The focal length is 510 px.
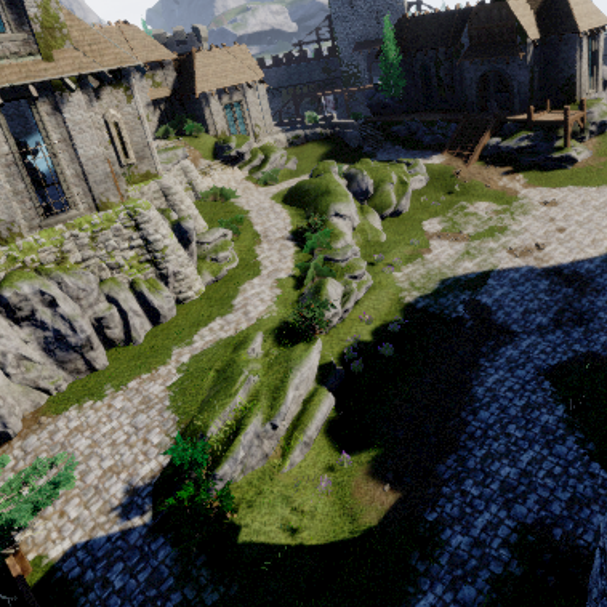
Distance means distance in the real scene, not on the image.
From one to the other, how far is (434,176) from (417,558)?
99.3 feet

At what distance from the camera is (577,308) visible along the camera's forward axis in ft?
73.0

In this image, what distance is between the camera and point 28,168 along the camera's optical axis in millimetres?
23471

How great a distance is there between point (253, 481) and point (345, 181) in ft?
81.5

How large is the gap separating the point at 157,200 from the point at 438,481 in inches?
774

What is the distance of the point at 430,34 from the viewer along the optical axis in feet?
154

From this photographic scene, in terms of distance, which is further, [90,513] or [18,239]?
[18,239]

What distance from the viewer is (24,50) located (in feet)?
65.8

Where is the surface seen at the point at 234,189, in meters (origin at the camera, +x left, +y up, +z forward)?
(5.09, 8.87, 39.21)

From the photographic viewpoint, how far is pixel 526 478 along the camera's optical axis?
1570 cm

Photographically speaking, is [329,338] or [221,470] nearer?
[221,470]

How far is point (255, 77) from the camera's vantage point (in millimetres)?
46205

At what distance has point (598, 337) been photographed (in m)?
20.4

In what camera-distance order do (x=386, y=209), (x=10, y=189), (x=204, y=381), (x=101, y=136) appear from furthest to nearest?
(x=386, y=209) → (x=101, y=136) → (x=10, y=189) → (x=204, y=381)

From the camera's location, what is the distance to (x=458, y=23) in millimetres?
44565

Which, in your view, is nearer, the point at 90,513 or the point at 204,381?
the point at 90,513

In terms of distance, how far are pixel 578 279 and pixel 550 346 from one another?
5.76m

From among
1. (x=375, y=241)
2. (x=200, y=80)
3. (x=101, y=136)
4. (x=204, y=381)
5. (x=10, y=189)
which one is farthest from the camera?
(x=200, y=80)

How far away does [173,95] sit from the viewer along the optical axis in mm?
44832

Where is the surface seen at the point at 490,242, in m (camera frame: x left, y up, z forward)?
(-11.23, 3.70, 29.23)

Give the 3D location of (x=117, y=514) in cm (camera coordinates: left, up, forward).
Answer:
(520, -592, 1644)

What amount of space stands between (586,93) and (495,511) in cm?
4008

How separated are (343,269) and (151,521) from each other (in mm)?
14181
